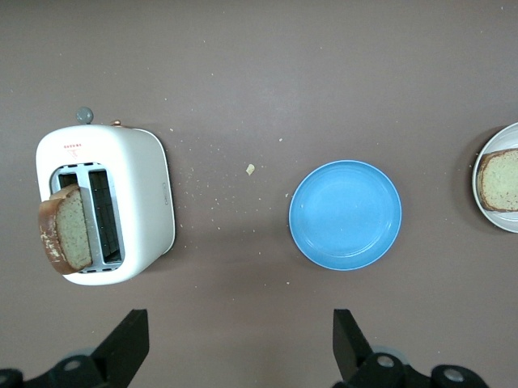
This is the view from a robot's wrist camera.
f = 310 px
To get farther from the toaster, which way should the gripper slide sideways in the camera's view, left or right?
Right
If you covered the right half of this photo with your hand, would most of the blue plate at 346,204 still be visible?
No
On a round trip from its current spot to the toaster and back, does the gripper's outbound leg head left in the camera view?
Yes
